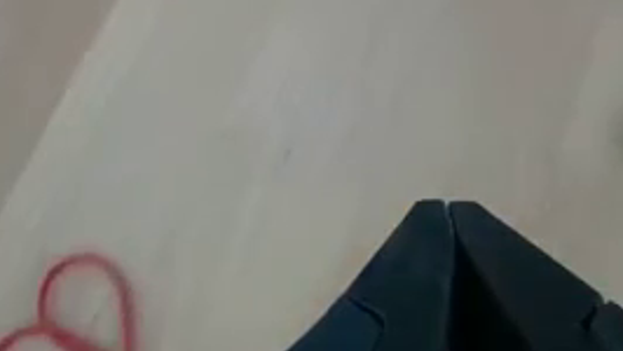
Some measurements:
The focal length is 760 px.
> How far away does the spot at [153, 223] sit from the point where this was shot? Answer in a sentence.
It's 0.214 meters away.
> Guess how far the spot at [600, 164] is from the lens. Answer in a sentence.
That's 0.215 meters.
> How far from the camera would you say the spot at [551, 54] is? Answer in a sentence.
The depth is 0.222 meters.
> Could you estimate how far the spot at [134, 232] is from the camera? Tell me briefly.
Maybe 0.214 meters.
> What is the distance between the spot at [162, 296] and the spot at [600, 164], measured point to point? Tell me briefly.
approx 0.128 meters
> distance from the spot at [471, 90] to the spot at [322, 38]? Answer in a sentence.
My estimate is 0.047 meters.
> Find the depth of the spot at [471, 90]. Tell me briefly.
About 0.220 meters.
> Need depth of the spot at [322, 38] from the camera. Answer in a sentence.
The camera is 0.224 meters from the spot at [322, 38].
